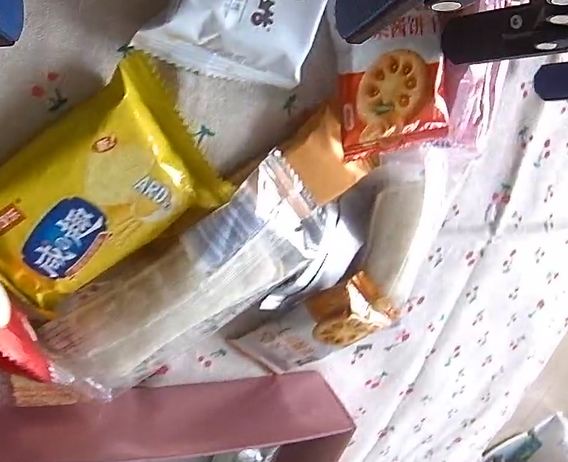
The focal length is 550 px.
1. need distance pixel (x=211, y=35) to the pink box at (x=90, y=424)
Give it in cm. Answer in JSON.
{"estimate_cm": 17.6}
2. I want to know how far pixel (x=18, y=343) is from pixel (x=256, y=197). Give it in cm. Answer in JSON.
{"estimate_cm": 9.6}
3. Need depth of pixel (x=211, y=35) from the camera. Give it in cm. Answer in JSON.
{"estimate_cm": 16.3}
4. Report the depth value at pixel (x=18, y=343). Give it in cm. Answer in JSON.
{"estimate_cm": 16.3}
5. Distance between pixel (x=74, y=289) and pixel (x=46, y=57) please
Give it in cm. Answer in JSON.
{"estimate_cm": 8.6}
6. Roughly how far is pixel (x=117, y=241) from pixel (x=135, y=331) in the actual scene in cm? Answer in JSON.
{"estimate_cm": 3.6}
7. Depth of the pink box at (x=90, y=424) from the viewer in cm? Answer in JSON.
{"estimate_cm": 22.9}
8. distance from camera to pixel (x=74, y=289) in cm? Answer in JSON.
{"estimate_cm": 19.4}
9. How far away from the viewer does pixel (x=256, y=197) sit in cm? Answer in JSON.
{"estimate_cm": 19.6}
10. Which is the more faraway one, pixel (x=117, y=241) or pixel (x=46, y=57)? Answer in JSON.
{"estimate": "pixel (x=117, y=241)"}
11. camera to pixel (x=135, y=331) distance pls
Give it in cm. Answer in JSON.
{"estimate_cm": 19.8}
